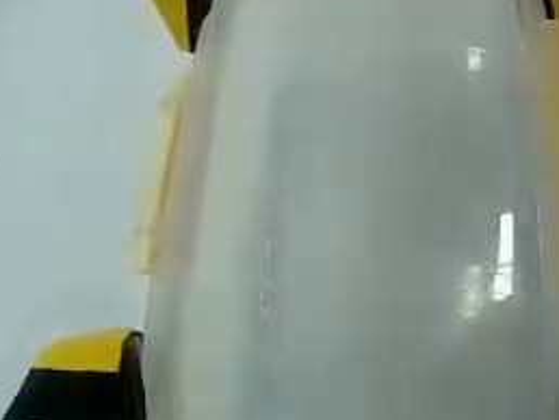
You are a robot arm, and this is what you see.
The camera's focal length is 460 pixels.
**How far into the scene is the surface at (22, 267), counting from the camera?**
The depth is 27.5 centimetres.

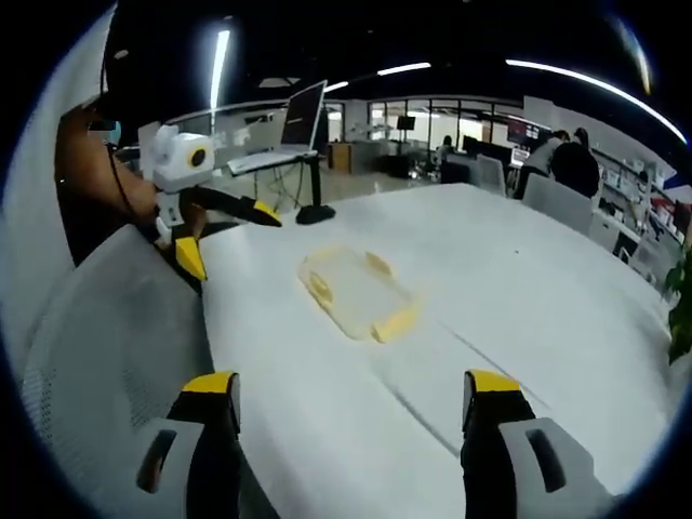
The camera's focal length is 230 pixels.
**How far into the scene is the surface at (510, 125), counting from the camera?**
The depth is 200.5 centimetres.

